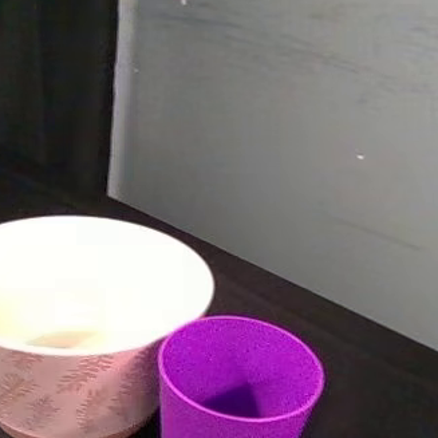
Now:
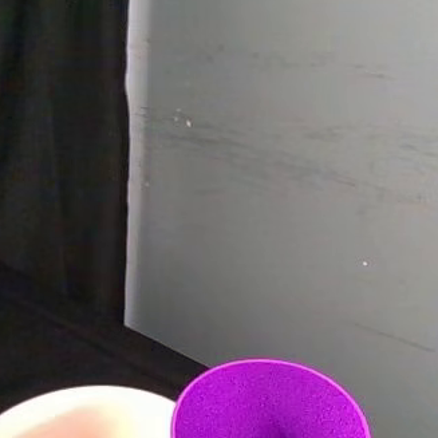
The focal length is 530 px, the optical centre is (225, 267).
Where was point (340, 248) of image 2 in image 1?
[336, 140]
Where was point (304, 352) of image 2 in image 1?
[290, 251]
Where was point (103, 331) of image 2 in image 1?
[85, 199]
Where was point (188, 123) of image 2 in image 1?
[182, 1]
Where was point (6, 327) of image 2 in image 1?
out of view
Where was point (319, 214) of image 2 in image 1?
[317, 104]
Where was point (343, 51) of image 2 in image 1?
out of view
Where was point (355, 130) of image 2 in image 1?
[363, 9]
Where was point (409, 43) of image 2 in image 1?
out of view
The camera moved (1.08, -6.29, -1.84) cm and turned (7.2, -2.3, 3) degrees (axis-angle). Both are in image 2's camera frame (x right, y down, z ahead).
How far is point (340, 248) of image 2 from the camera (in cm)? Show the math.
Match in image 1: (336, 140)
Lens distortion: small
With the camera's turn undone = (336, 140) rotated by (-7.2, 2.3, -3) degrees = (351, 202)
Disparity in y = 202 - 248 = -46 px
Pixels from centre = 202 - 267 = -65 px
Depth = (focal length * move down - pixels from centre * move ahead) / disparity = (530 * (-6.29) - (-65) * (-1.84)) / (-46) = (-3333.7 - 119.6) / (-46) = -3453.3 / (-46) = 75.1 cm
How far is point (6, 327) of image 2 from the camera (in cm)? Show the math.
Match in image 1: out of view, so can't triangulate
Depth ~ 54.7 cm
